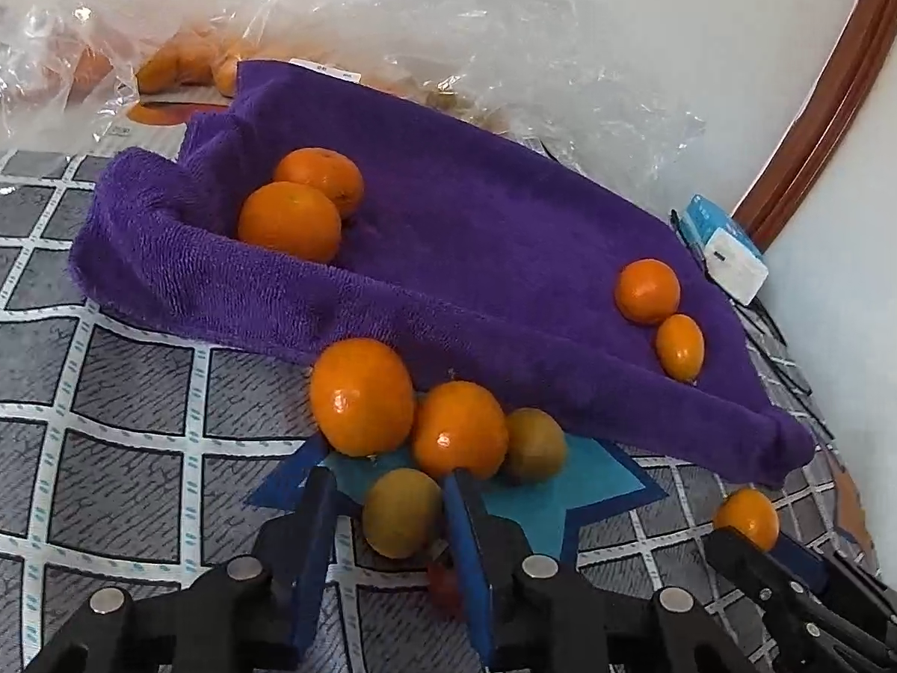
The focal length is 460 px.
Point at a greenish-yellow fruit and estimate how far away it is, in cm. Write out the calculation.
Position in the image: (401, 514)
Opposite edges: (365, 499), (434, 527)
Apparent span = √((434 − 365)² + (527 − 499)²) = 74 px
True span ≈ 2.0 cm
Distance from the camera = focal length × true span ÷ apparent span = 460 × 2.0 ÷ 74 = 12.4 cm
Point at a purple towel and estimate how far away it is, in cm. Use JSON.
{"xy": [472, 264], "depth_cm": 22.6}
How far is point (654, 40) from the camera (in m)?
0.346
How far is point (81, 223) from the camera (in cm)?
15.6
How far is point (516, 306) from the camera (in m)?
0.218
